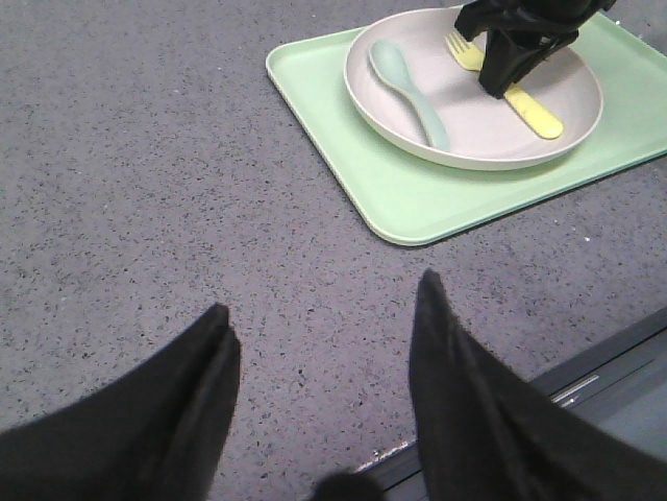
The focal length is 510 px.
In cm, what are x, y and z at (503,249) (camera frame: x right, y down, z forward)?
(12.0, 1.6, 36.4)

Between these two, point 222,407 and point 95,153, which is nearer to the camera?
point 222,407

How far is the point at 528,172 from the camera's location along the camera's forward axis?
41.2cm

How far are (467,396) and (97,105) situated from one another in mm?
451

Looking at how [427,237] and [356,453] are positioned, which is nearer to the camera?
[356,453]

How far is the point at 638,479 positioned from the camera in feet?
0.20

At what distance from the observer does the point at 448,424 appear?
0.10 meters

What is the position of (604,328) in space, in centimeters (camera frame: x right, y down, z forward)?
(17.2, 6.4, 32.7)

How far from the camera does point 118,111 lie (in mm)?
449

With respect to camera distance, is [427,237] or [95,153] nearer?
[427,237]

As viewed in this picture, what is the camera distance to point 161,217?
0.37 meters

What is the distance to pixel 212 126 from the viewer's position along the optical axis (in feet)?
1.44

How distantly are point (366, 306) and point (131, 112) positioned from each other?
0.901 ft

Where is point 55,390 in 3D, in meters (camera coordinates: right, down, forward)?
(-0.157, 0.092, 0.290)

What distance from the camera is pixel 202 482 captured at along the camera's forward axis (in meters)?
0.09

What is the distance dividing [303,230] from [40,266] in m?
0.18

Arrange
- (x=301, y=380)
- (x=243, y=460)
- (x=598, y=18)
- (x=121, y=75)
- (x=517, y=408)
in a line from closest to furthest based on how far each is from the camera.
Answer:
(x=517, y=408) < (x=243, y=460) < (x=301, y=380) < (x=121, y=75) < (x=598, y=18)

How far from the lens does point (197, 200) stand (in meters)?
0.39

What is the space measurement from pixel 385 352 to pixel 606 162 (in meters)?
0.26

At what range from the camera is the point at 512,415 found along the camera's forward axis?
2.97 inches

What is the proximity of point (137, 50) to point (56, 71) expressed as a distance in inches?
2.98

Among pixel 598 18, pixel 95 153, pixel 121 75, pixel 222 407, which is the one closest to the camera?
pixel 222 407

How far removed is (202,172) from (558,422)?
0.36 metres
